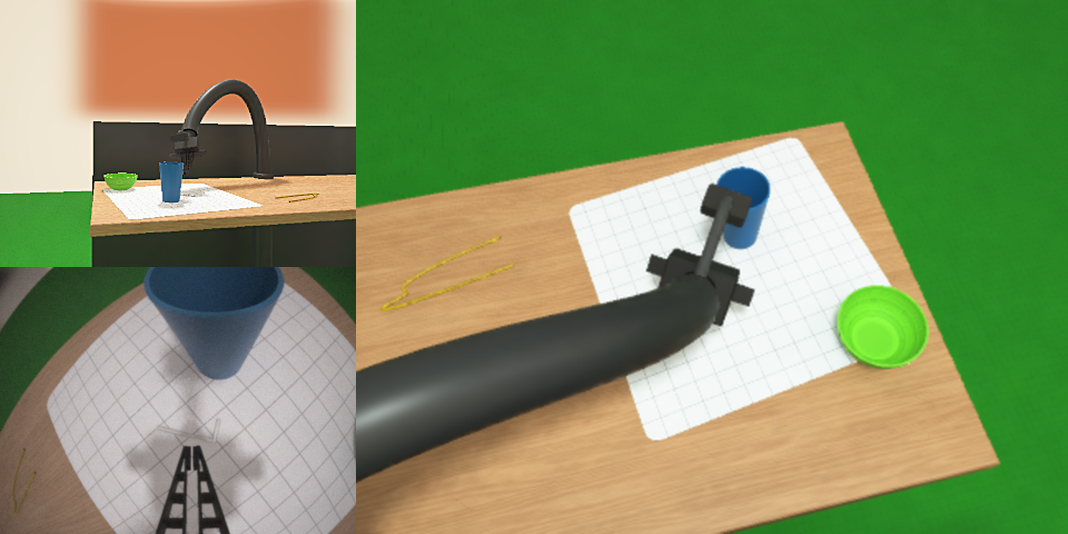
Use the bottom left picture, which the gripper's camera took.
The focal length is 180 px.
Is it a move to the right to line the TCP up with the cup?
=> Yes
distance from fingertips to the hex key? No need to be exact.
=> 5 centimetres, roughly.
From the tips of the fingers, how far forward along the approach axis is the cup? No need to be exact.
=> 7 centimetres in the pointing direction.
